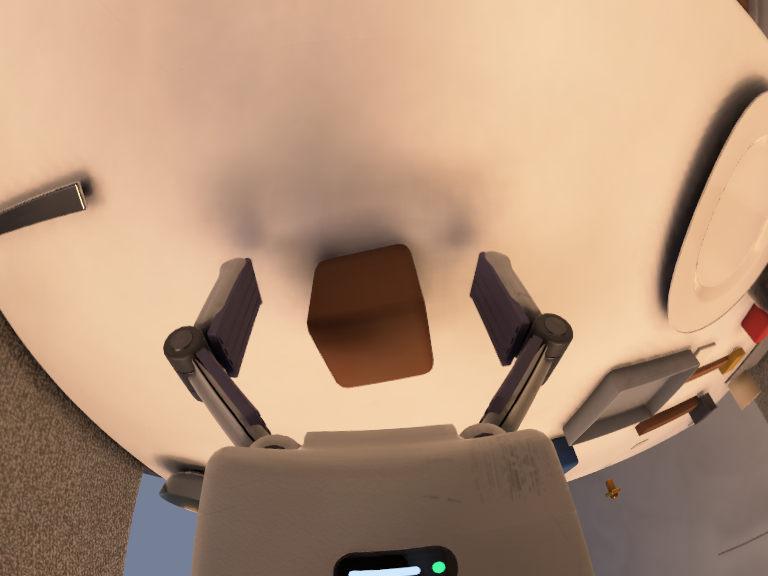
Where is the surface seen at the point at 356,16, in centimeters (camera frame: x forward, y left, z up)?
(9.2, 1.1, 10.5)

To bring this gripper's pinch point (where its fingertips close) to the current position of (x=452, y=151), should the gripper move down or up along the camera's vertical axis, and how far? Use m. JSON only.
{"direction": "up", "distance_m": 0.056}

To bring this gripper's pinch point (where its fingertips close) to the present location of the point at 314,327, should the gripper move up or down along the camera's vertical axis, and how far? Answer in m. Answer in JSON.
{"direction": "down", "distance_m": 0.021}

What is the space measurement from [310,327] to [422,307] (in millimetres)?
46

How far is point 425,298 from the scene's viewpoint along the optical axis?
0.606 ft

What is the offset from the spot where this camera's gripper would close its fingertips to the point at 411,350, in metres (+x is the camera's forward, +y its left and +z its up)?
(0.000, -0.020, -0.032)

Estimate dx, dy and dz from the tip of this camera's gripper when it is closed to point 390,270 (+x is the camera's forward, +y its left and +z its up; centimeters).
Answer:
(0.3, -1.0, 0.3)

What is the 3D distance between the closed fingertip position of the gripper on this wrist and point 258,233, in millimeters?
61

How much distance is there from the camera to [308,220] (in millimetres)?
148

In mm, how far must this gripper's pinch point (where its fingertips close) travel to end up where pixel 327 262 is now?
29

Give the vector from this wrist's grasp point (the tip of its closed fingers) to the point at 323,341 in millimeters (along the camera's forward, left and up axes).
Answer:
(-8, 17, -27)

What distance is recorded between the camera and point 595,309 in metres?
0.207

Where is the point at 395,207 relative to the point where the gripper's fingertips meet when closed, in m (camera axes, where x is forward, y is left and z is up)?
(0.011, -0.013, 0.033)

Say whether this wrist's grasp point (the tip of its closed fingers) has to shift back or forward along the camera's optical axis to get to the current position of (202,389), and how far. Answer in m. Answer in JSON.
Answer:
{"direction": "back", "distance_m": 0.055}

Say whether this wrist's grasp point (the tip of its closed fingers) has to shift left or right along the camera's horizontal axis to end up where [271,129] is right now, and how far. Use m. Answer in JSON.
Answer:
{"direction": "left", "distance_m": 0.040}

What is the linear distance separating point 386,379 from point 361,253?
0.204 feet

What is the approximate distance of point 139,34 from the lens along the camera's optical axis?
0.078m

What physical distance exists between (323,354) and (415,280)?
51mm

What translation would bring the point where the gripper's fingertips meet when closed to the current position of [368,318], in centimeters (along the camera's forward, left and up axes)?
(-1.3, -0.2, -1.7)

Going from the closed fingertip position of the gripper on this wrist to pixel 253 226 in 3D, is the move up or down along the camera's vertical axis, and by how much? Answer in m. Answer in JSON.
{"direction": "up", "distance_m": 0.025}
